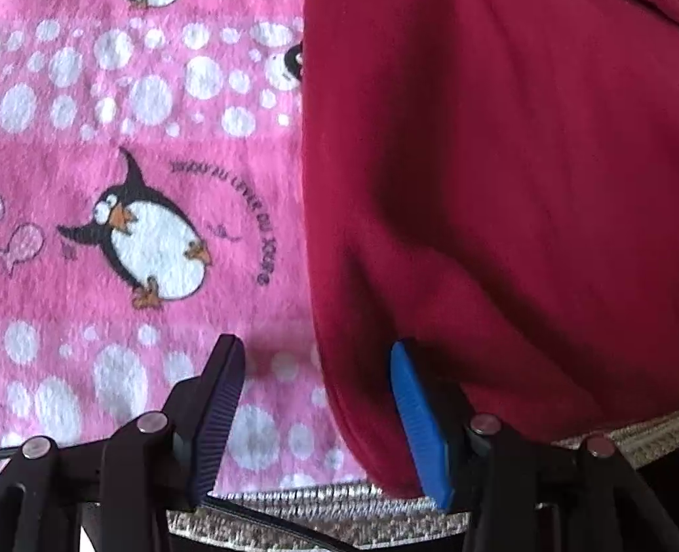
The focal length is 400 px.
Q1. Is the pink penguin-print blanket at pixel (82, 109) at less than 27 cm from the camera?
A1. Yes

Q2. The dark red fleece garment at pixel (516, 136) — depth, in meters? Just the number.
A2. 0.16

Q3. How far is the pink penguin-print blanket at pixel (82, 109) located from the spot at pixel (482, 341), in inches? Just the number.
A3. 7

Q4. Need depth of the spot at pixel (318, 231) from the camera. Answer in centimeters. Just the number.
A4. 13

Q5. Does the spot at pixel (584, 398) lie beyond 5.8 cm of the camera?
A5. Yes

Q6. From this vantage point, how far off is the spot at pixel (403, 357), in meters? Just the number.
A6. 0.11

